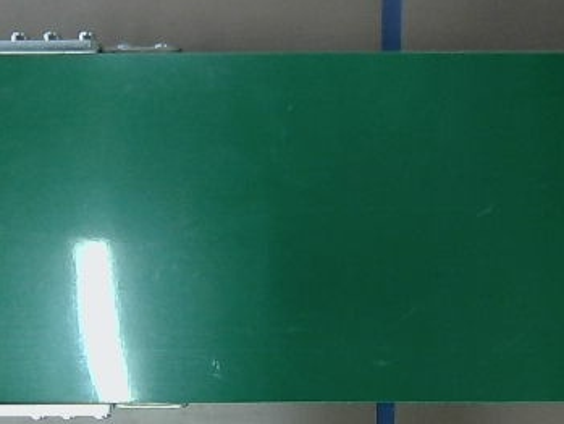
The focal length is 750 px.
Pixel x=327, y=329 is 0.07 m above the table.
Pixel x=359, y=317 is 0.07 m above the table.
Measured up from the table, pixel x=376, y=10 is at 0.00 m.
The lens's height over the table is 0.39 m.
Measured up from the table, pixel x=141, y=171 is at 0.07 m.
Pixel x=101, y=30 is 0.00 m above the table.
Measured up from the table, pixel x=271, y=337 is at 0.07 m.
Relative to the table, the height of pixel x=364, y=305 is 0.07 m.
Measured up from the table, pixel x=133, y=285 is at 0.07 m.
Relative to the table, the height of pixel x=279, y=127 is 0.07 m.
